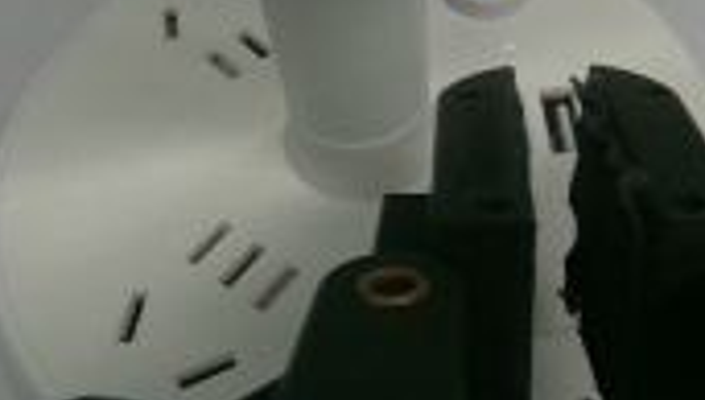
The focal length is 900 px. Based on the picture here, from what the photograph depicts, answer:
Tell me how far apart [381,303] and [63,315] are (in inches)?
2.84

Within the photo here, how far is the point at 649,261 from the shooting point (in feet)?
0.252

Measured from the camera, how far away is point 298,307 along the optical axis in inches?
4.99

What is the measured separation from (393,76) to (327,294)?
1.56 inches

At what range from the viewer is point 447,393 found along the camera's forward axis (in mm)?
62

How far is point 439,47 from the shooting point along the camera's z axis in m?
0.151

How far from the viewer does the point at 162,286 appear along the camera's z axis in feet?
0.429

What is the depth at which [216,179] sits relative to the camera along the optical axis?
14.0cm

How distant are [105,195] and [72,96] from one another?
2.2 cm

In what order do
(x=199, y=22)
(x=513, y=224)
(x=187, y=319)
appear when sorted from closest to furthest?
(x=513, y=224) < (x=187, y=319) < (x=199, y=22)

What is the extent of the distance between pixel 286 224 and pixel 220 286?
13 mm

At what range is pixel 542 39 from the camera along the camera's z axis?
151mm

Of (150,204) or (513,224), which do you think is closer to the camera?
(513,224)

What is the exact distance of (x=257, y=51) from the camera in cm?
15.4

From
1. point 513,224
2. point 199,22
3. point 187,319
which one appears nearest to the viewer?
point 513,224

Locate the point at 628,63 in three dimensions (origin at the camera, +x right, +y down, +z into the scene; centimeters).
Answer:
(4.7, -2.3, 14.6)

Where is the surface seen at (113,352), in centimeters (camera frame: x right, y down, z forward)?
(-3.1, 2.0, 12.6)

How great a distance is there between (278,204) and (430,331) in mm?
71

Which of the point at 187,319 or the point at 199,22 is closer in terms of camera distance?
the point at 187,319

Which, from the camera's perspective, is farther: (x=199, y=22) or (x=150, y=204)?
(x=199, y=22)

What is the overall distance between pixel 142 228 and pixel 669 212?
0.276 ft

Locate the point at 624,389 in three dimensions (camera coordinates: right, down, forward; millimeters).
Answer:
(25, 18, 83)

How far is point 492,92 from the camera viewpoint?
0.321ft
